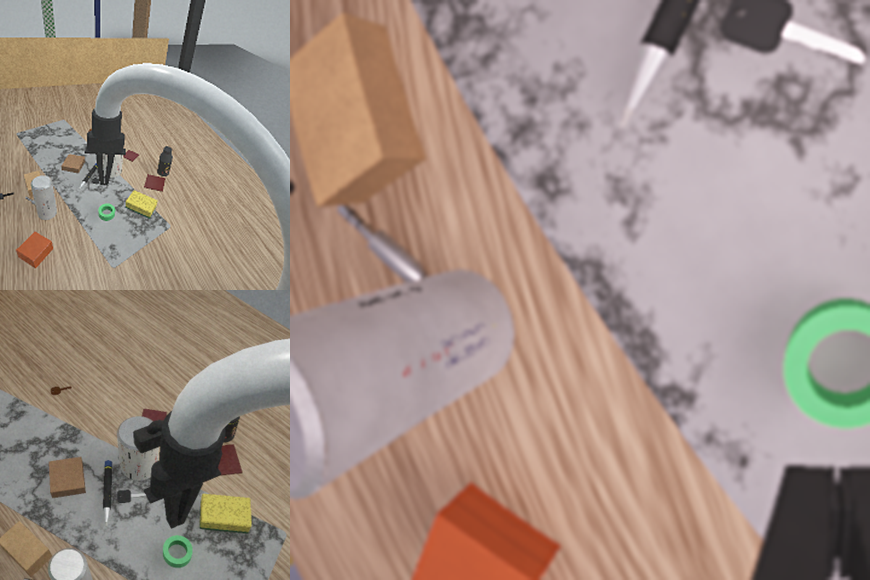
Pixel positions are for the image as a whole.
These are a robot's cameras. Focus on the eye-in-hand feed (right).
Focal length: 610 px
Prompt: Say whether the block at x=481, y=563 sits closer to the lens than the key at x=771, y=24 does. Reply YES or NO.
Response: NO

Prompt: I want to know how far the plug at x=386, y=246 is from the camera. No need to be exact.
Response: It's 29 cm away.

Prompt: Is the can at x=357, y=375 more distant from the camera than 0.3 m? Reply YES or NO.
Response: NO

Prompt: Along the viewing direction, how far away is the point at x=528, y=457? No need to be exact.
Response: I'd estimate 29 cm.

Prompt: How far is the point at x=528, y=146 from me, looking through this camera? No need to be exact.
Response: Estimated at 26 cm.

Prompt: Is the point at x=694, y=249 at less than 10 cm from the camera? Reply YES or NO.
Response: NO

